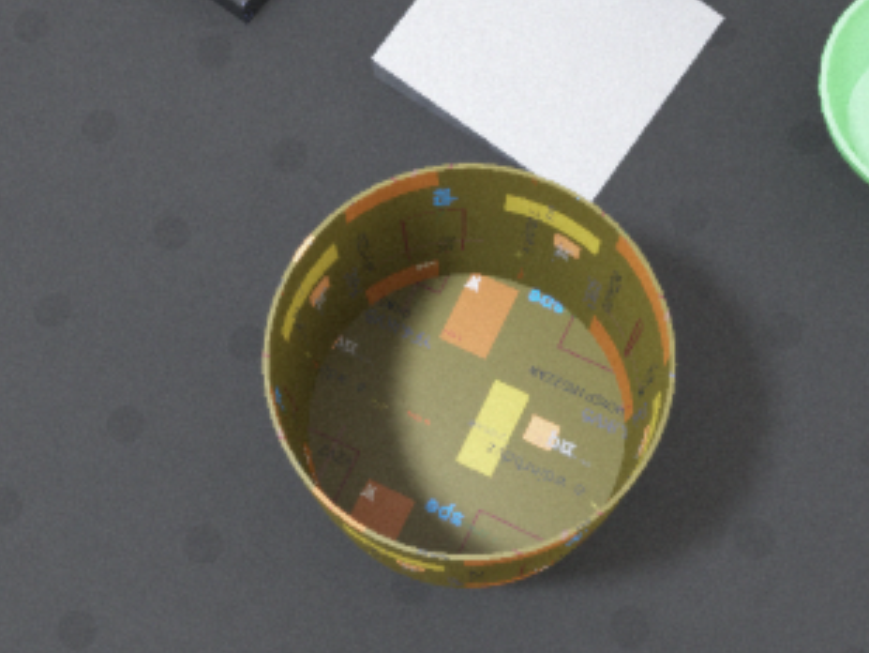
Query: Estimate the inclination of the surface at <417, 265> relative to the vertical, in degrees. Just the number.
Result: 3
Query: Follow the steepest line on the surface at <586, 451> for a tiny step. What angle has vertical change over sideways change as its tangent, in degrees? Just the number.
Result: 0
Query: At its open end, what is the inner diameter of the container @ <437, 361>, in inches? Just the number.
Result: 4.0
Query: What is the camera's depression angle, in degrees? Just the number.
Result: 74
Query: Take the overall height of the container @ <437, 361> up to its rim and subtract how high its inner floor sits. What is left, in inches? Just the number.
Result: 3.3
